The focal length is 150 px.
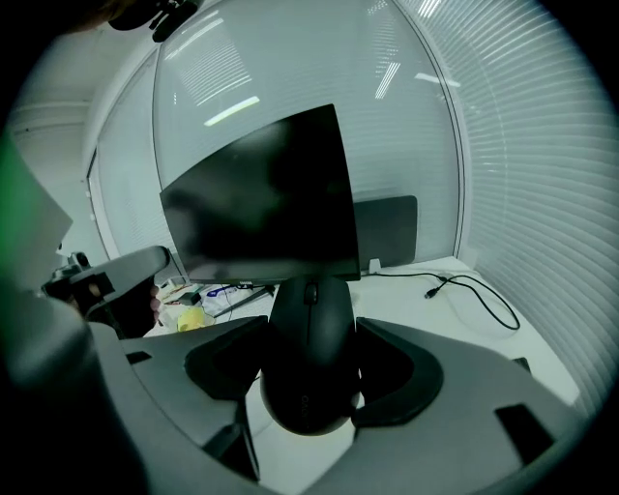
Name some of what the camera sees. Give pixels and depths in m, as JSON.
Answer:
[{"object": "mouse", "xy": [309, 347], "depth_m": 0.071}]

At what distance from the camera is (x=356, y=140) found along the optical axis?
373 millimetres

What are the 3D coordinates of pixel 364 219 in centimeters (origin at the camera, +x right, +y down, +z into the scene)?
(16.3, -8.0, 42.3)

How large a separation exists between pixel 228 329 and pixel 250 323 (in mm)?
15

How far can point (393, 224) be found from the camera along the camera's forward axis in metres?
0.414

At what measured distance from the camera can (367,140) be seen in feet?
1.204

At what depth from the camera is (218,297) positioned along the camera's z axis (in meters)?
0.490

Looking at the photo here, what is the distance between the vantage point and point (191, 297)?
455mm

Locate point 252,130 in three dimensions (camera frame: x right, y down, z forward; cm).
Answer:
(-18.9, -38.5, 38.9)

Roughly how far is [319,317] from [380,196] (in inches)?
17.70

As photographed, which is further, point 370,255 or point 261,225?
point 370,255

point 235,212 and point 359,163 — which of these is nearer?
point 235,212

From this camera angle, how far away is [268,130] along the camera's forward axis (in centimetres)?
23.8

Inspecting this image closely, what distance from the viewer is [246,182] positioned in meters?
0.287

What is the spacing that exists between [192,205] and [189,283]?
0.599 metres

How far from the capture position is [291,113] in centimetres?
35.8

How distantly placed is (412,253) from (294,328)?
516mm

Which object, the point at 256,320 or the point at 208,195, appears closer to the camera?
the point at 256,320
